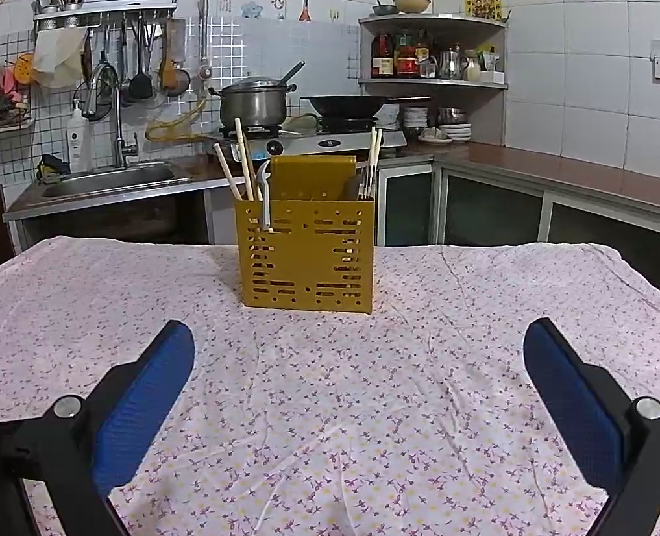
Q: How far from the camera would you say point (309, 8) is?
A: Point (309, 8) is at a depth of 1.57 metres.
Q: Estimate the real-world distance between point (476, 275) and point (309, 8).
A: The distance separating point (476, 275) and point (309, 8) is roughly 1.63 metres.
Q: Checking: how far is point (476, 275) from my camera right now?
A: Point (476, 275) has a depth from the camera of 0.52 metres.
